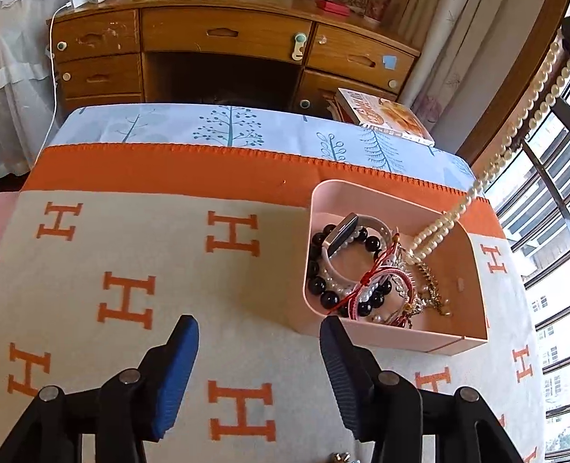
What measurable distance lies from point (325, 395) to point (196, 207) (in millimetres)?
196

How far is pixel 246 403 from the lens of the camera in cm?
17.2

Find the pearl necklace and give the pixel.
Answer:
(535, 91)

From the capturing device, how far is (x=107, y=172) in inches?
9.98

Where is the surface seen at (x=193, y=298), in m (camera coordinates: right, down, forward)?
(-0.070, 0.051, 0.206)

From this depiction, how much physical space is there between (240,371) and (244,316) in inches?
1.67

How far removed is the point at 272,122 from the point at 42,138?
3.252 feet

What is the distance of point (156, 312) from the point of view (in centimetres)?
19.2

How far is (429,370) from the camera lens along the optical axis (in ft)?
0.70

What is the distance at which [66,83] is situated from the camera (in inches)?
26.55

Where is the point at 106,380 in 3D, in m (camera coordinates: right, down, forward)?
(-0.126, 0.105, 0.153)

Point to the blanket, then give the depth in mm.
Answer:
(165, 289), 204 mm

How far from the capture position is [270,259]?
0.24 metres

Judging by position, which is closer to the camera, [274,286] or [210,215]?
[274,286]

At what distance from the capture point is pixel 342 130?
0.39 m

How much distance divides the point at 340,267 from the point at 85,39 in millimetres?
959

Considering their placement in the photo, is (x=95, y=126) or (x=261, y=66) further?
(x=261, y=66)

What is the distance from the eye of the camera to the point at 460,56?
637 mm

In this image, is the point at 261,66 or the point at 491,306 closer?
the point at 491,306

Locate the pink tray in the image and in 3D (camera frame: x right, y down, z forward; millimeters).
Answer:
[392, 340], at (85, 82, 200)
